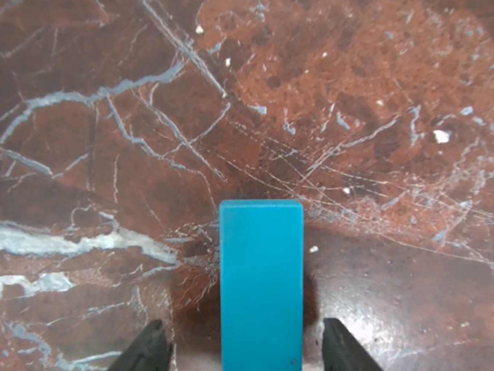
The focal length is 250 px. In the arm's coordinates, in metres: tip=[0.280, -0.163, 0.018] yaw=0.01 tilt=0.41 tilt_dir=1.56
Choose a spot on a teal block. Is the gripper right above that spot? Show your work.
Teal block: pixel (261, 309)
Spot straight below the gripper: (242, 332)
Offset right in the picture ~ 0.006 m
Offset up in the picture ~ 0.011 m
Picture right, in the arm's axes = (cos(yaw), sin(yaw)) = (cos(0.01), sin(0.01)) = (1.000, 0.010)
Picture up, in the arm's axes = (-sin(yaw), cos(yaw)) = (-0.010, 1.000)
Move = offset right * picture right + offset up * picture up = 0.006 * (1.000, 0.010) + 0.011 * (-0.010, 1.000) = (0.006, 0.011) m
Target = tip + move = (0.280, -0.163) + (0.006, 0.011) = (0.286, -0.152) m
Length of the move = sqrt(0.006**2 + 0.011**2) = 0.013 m
Lined up (within 0.02 m)? 0.013 < 0.02, so yes
